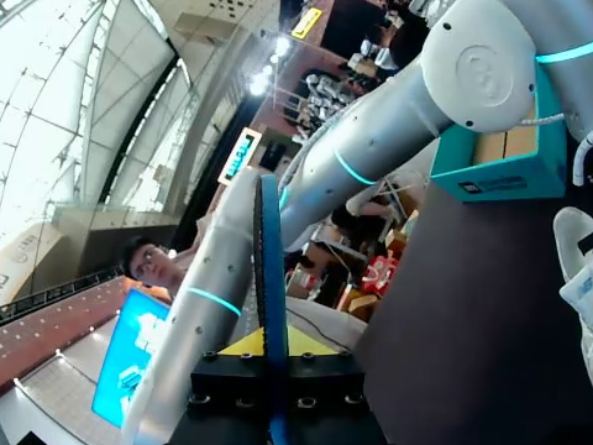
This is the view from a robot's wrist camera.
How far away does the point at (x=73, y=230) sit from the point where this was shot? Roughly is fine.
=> about 370 cm
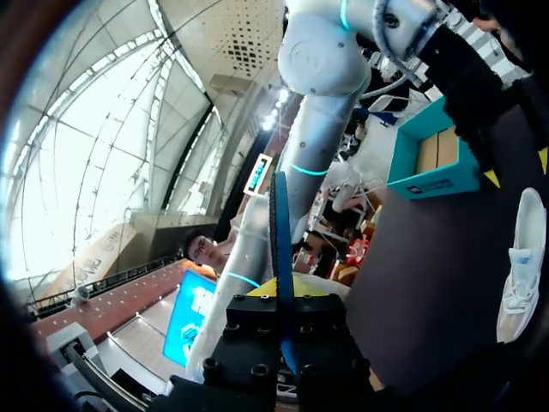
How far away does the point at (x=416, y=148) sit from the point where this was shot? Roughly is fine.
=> about 64 cm
